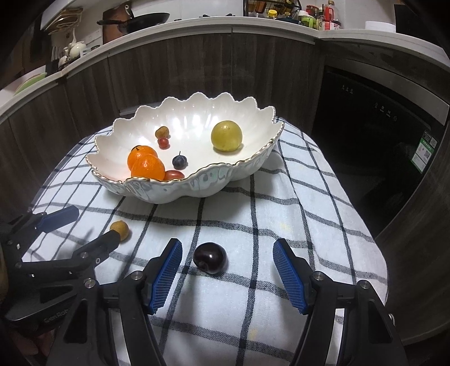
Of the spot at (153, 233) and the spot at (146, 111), the spot at (146, 111) is higher.
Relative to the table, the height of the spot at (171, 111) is 4.8 centimeters.
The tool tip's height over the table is 3.0 centimeters.
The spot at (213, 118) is 2.7 centimeters above the table.
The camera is 14.8 centimeters above the table.
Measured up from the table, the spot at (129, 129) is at 5.0 centimeters.
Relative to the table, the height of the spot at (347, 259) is 0.0 centimeters.
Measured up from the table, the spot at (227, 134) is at 3.8 centimeters.
